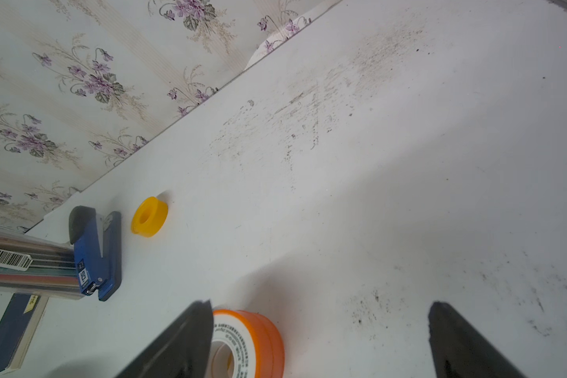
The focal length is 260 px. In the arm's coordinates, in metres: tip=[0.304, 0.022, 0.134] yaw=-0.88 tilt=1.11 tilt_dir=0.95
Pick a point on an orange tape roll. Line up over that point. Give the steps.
Orange tape roll: at (247, 351)
Spot straight below the gripper: (400, 336)
Error right in the image ~ -0.099 m
Error up in the image ~ -0.009 m
Image right, in the arm's axes = (cos(yaw), sin(yaw)) = (cos(-0.88), sin(-0.88)) = (0.637, -0.771)
Image up, in the arm's axes = (-sin(yaw), cos(yaw)) = (0.771, 0.637)
Move = error right * image right + error up * image up = -0.099 * (0.637, -0.771) + (-0.009) * (0.771, 0.637) = (-0.070, 0.071) m
Goal = tip + move = (0.304, 0.022) + (-0.070, 0.071) = (0.234, 0.093) m
Distance to move = sqrt((-0.070)**2 + 0.071**2) = 0.100 m
Lined up already (within 0.02 m)? 0.100 >= 0.02, so no
